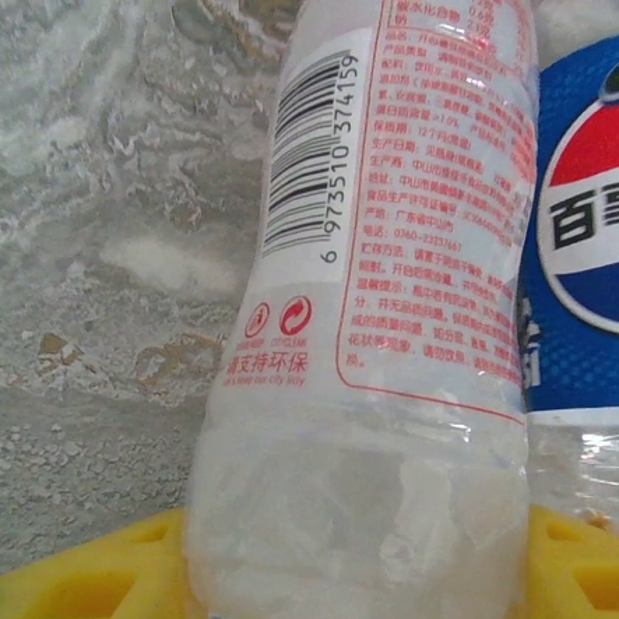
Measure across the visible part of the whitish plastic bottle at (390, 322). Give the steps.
Real size ~ 4.5 cm
Edge pixels: (236, 319), (514, 326)
Size in pixels = sqrt((514 - 236)**2 + (326 - 319)**2) = 278 px
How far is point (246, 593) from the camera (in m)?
0.07
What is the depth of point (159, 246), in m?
0.14
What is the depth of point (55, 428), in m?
0.12
